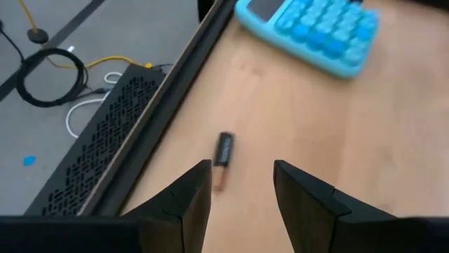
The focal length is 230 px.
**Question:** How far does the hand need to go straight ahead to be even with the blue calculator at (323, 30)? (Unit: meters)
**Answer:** Roughly 0.173 m.

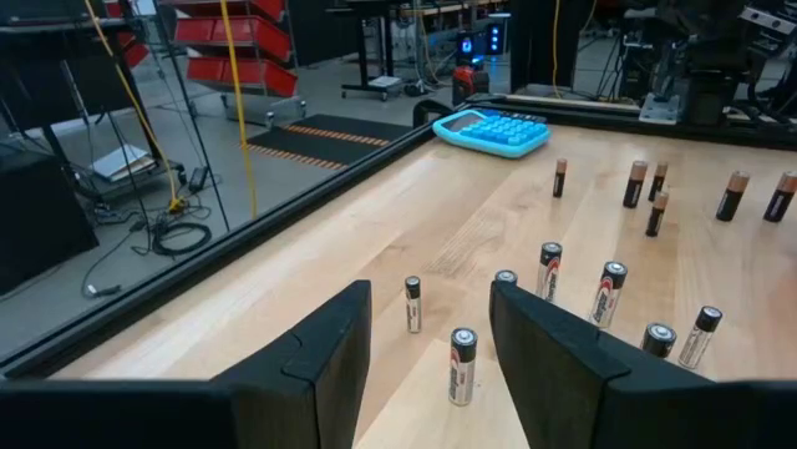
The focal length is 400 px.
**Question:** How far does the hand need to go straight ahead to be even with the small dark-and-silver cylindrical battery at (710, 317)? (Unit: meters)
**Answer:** Roughly 0.106 m.

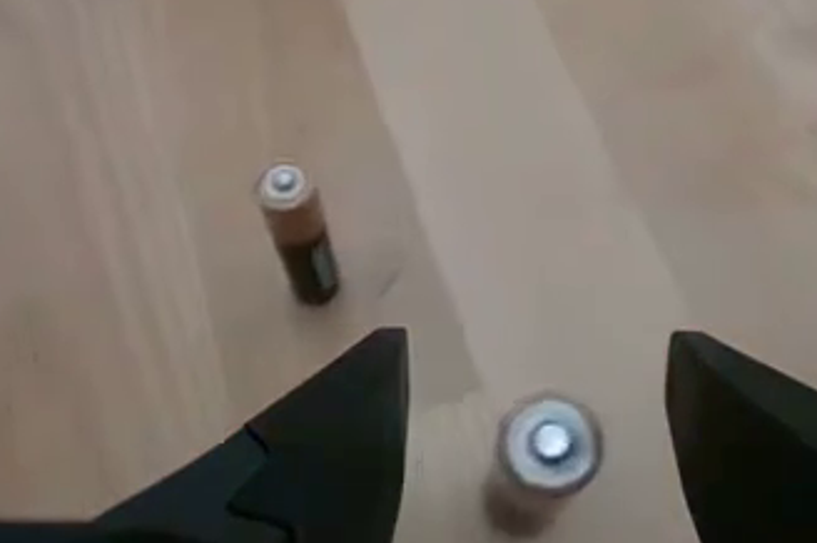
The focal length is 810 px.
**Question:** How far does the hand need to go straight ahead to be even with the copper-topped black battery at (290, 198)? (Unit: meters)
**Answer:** Roughly 0.029 m.

